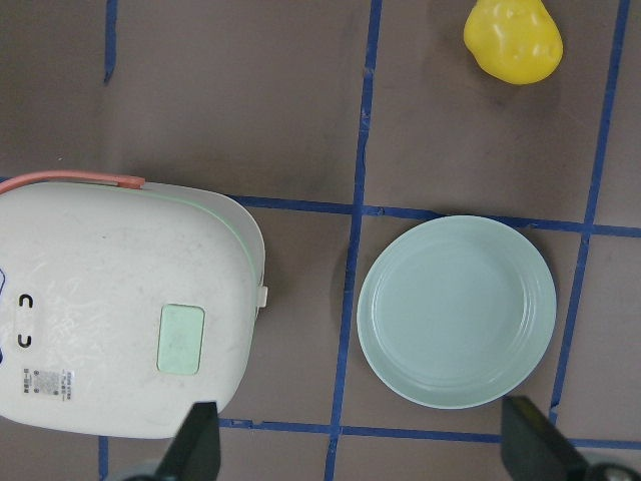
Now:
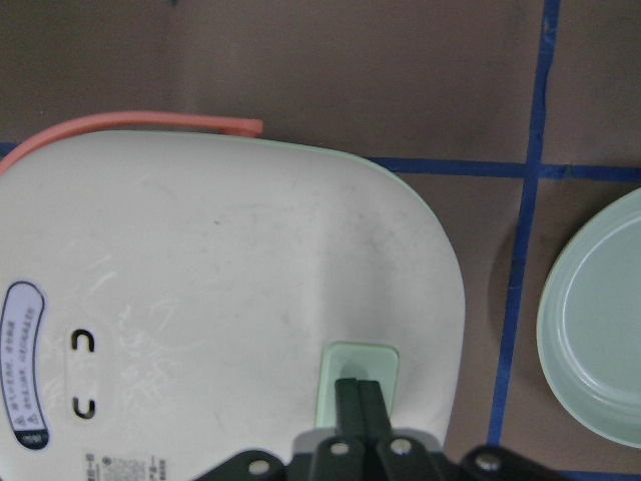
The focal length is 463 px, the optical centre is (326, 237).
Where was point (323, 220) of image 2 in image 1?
[162, 237]
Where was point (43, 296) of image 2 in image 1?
[4, 274]
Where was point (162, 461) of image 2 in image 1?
[69, 373]
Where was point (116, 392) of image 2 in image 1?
[43, 331]
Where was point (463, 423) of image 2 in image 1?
[314, 392]
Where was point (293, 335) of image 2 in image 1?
[145, 299]
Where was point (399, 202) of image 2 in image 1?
[206, 229]
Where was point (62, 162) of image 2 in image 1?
[20, 201]
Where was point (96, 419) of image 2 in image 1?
[31, 347]
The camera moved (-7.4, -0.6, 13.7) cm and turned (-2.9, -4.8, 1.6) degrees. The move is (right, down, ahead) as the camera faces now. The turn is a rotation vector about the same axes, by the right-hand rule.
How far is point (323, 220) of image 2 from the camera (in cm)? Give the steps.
In image 1: (162, 237)
Lens distortion: small
Without the rotation = (162, 237) rotated by (2.9, 4.8, -1.6) degrees = (204, 218)
Parallax in x = 204 - 323 = -119 px
Pixels from centre = 204 - 326 = -122 px
Depth = (focal length * move right - pixels from centre * move ahead) / parallax = (463 * (-7.4) - (-122) * 13.7) / (-119) = (-3426.2 - (-1671.4)) / (-119) = -1754.8 / (-119) = 14.7 cm
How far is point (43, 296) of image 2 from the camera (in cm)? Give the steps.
In image 1: (4, 274)
Lens distortion: small
Without the rotation = (4, 274) rotated by (2.9, 4.8, -1.6) degrees = (60, 257)
Parallax in y = 257 - 296 = -39 px
Pixels from centre = 257 - 237 = 20 px
Depth = (focal length * move down - pixels from centre * move ahead) / parallax = (463 * (-0.6) - 20 * 13.7) / (-39) = (-277.8 - 274) / (-39) = -551.8 / (-39) = 14.1 cm
